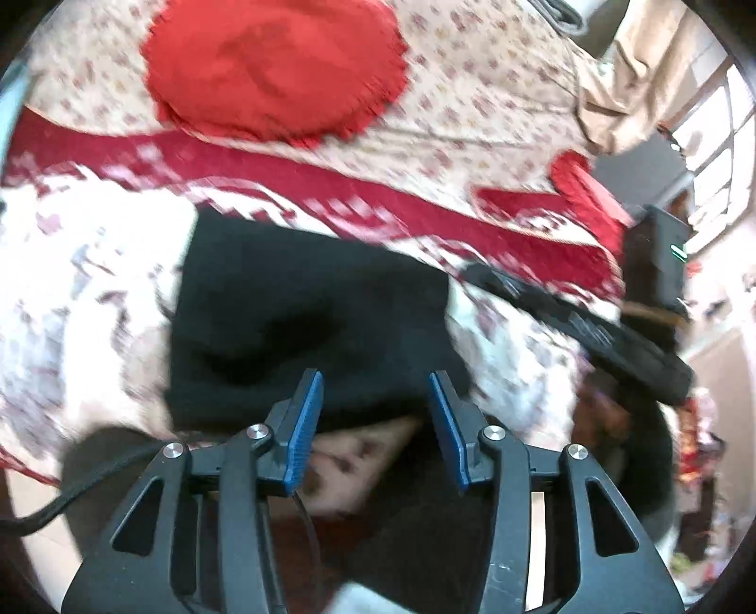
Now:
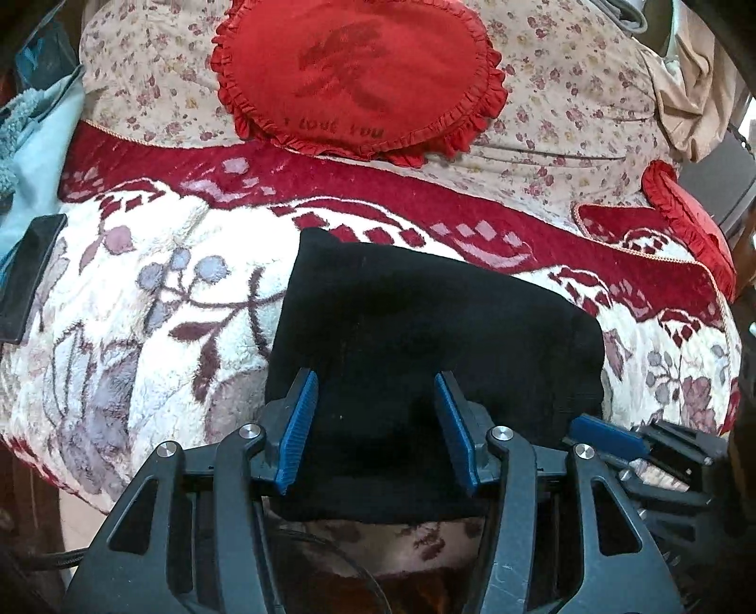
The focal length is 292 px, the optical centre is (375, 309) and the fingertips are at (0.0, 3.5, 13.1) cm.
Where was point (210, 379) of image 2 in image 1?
[126, 335]
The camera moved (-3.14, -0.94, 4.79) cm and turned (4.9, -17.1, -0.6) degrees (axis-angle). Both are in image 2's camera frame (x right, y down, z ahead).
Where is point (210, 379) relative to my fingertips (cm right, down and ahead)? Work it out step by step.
Match in image 1: (126, 335)
Lens distortion: too large to triangulate
Depth ≈ 14.8 cm
Right of the camera ≈ -9.6 cm
Down from the camera ≈ 4.1 cm
From the fingertips = (right, down, depth) − fingertips = (-9.6, 4.1, 14.8) − (0.0, 3.5, 13.1) = (-9.6, 0.6, 1.7) cm
Would closing now pinch that exact spot? no
